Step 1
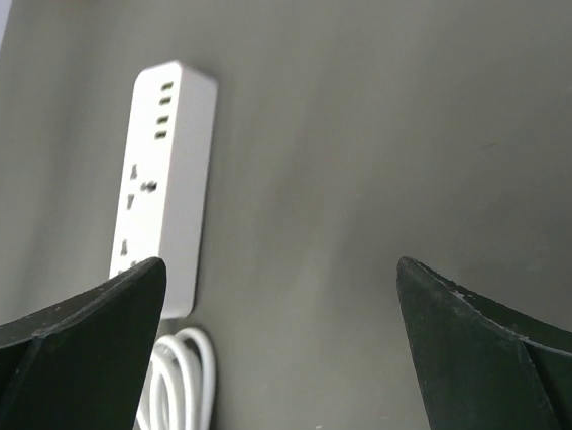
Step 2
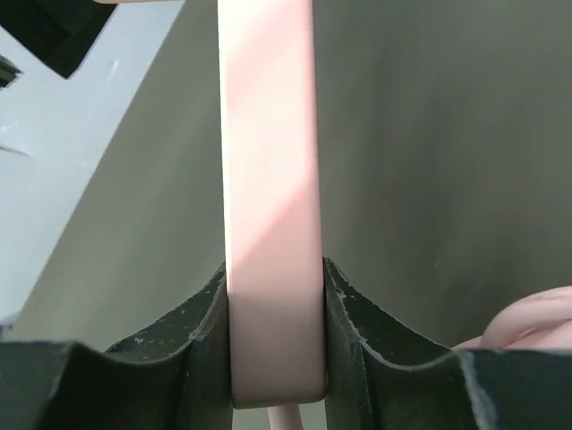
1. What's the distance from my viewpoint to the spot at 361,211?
18.1 centimeters.
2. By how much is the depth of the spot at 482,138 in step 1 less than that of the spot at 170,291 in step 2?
10.6 centimeters.
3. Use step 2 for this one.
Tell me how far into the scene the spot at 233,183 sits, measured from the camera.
11.0 centimeters.
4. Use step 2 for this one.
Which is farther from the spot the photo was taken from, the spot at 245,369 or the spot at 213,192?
The spot at 213,192.
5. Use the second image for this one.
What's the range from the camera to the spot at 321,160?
20.3 centimeters.
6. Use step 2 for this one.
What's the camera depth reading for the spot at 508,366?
3.3 centimeters.
